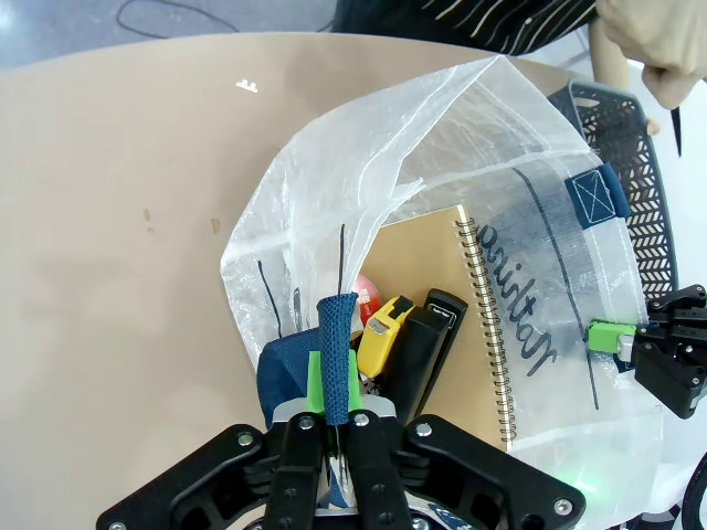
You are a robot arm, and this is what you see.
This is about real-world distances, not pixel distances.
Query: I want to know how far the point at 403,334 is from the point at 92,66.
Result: They're about 36.3cm apart.
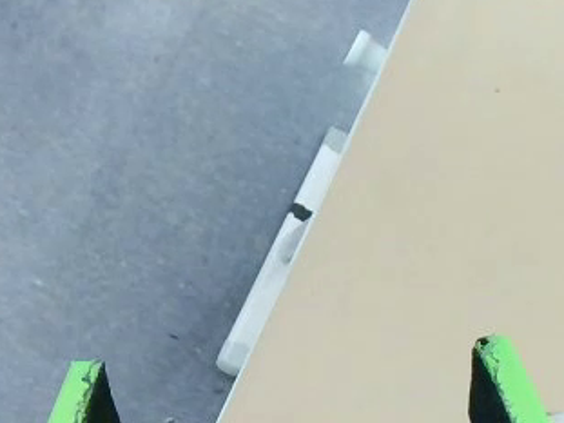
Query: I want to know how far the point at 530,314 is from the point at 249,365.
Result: They're about 18.6cm apart.
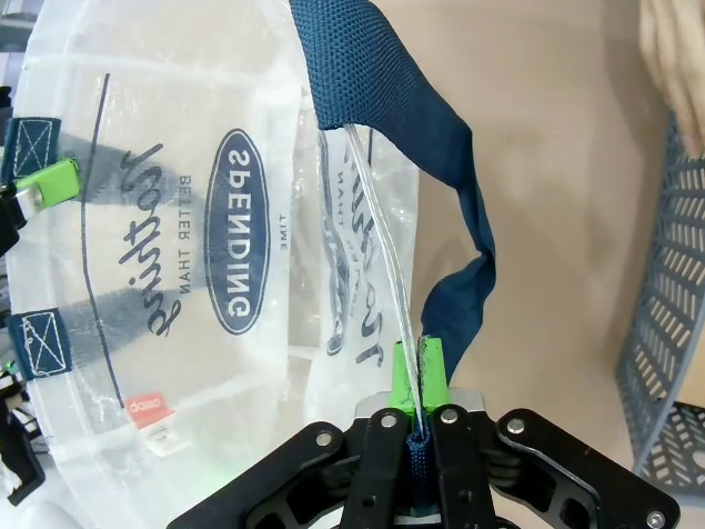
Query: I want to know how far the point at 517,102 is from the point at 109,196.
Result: They're about 30.4cm apart.
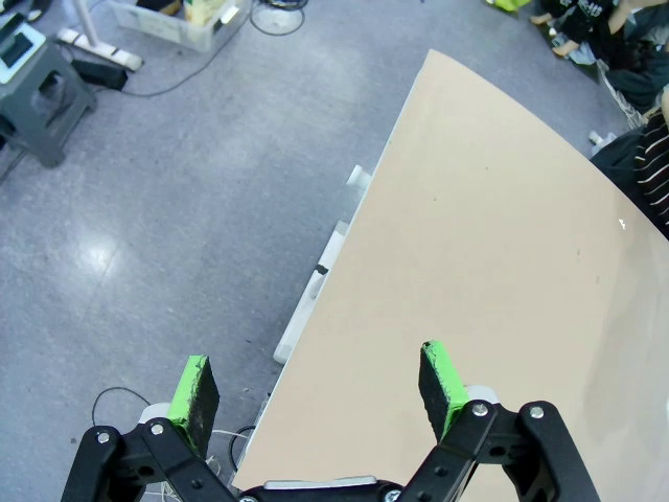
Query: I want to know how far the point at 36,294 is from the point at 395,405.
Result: They're about 142.3cm apart.
